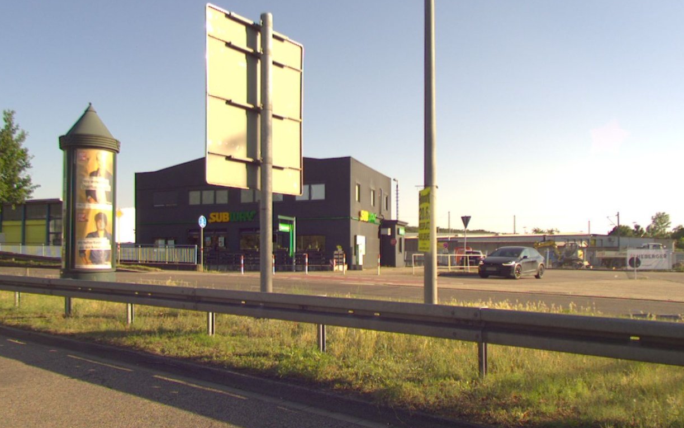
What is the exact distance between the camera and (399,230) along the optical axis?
44.0 meters

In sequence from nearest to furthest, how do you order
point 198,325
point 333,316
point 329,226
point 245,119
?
1. point 333,316
2. point 198,325
3. point 245,119
4. point 329,226

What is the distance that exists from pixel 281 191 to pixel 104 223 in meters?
7.93

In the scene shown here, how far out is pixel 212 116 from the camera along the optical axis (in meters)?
9.55

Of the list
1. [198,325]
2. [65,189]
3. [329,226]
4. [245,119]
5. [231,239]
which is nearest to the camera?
[198,325]

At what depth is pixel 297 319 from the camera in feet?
20.0

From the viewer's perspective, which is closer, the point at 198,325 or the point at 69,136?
the point at 198,325

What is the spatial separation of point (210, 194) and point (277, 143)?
31276 millimetres

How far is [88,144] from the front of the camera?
15883 mm

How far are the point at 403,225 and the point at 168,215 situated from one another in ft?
60.5

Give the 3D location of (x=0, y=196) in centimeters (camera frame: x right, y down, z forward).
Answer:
(-2157, -107, 3439)

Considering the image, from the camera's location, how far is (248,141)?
1019 centimetres

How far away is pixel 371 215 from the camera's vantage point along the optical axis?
40919 millimetres

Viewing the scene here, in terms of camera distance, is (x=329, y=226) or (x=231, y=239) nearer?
(x=329, y=226)

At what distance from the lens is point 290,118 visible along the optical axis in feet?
36.8

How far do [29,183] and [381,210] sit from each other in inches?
990

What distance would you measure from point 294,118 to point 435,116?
3.78 metres

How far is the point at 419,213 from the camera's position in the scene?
27.8 ft

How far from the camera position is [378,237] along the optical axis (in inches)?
1719

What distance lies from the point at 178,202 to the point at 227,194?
442 cm

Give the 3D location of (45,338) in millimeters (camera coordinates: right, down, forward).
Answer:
(-4497, 1827, 8205)

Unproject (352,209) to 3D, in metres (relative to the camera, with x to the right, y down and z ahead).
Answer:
(0.70, -0.29, 37.33)

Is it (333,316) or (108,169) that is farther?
(108,169)
